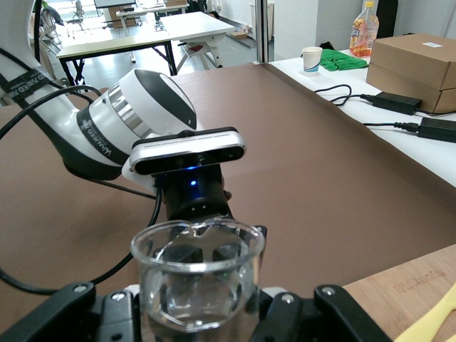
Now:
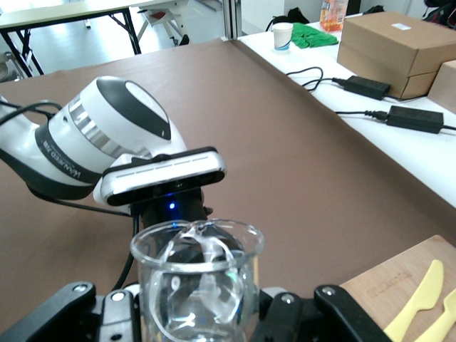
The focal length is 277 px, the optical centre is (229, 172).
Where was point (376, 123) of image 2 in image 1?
[406, 135]
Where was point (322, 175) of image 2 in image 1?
[347, 179]
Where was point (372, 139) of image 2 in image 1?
[401, 148]
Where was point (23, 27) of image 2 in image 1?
[79, 57]
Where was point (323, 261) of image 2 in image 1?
[345, 257]
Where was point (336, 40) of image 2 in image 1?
[366, 63]
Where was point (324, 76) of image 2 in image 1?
[352, 93]
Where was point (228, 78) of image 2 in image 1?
[257, 95]
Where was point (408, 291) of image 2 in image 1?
[441, 289]
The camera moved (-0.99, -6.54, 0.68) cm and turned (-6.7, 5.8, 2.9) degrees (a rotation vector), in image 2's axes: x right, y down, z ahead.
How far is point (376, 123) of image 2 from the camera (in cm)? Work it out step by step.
In image 1: (406, 135)
Lens distortion: small
Corrected for the turn = (406, 135) rotated by (6.7, -5.8, -2.9) degrees = (370, 96)
Parallax in y = 96 - 123 = -27 px
Pixels from centre = 96 - 172 = -76 px
Depth = (focal length * move down - pixels from centre * move ahead) / parallax = (277 * (-6.54) - (-76) * 0.68) / (-27) = (-1811.58 - (-51.68)) / (-27) = -1759.9 / (-27) = 65.2 cm
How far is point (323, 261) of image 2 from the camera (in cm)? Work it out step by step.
In image 1: (345, 257)
Lens distortion: small
Corrected for the turn = (345, 257) rotated by (6.7, -5.8, -2.9) degrees = (314, 215)
Parallax in y = 215 - 261 = -46 px
Pixels from centre = 215 - 172 = 43 px
Depth = (focal length * move down - pixels from centre * move ahead) / parallax = (277 * (-6.54) - 43 * 0.68) / (-46) = (-1811.58 - 29.24) / (-46) = -1840.82 / (-46) = 40.0 cm
